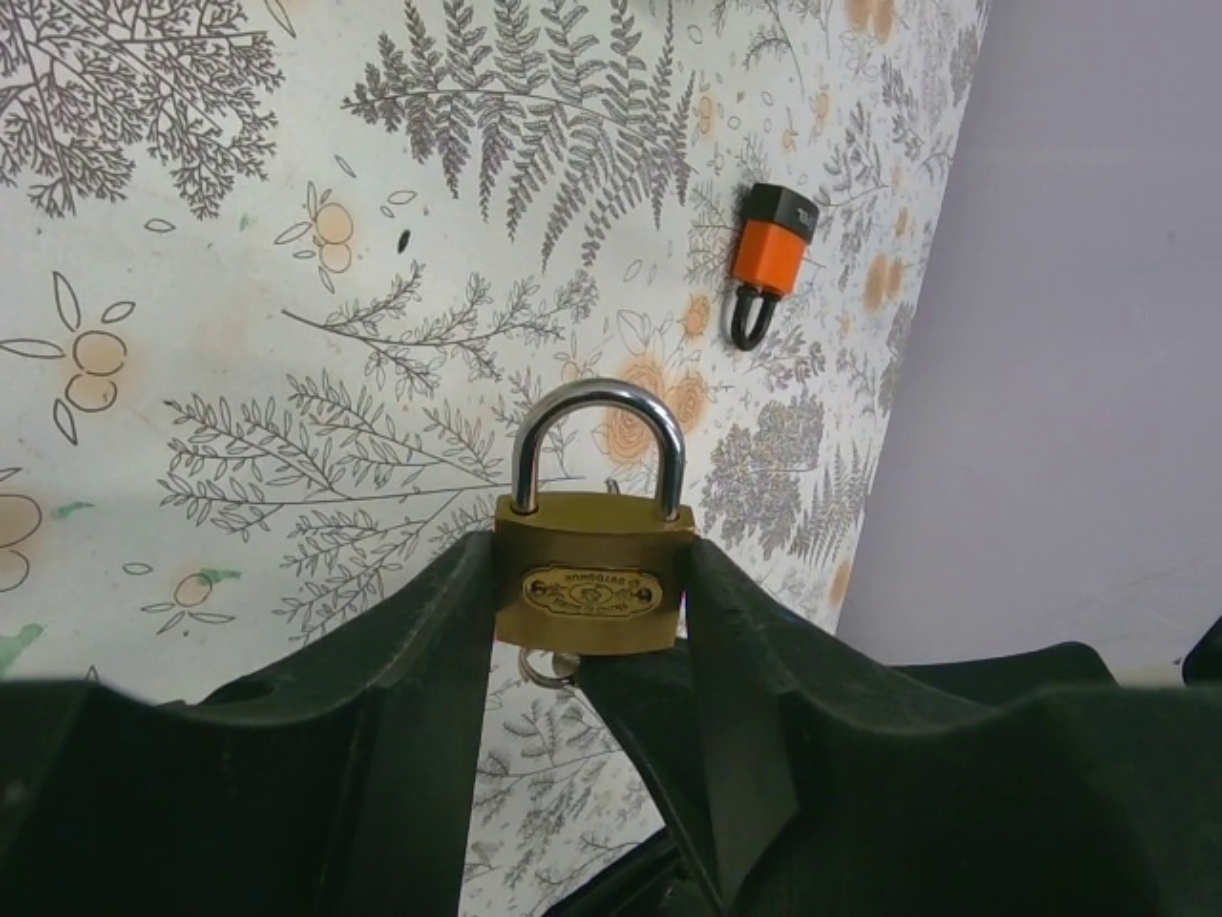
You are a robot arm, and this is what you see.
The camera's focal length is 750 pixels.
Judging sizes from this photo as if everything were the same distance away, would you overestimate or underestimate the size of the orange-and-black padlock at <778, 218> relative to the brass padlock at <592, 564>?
underestimate
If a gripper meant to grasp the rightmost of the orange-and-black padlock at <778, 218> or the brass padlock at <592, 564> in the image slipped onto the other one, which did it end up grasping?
the brass padlock
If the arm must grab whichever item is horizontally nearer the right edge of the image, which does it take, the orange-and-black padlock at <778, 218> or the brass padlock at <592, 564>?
the orange-and-black padlock
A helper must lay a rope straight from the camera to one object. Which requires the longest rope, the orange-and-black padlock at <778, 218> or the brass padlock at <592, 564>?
the orange-and-black padlock
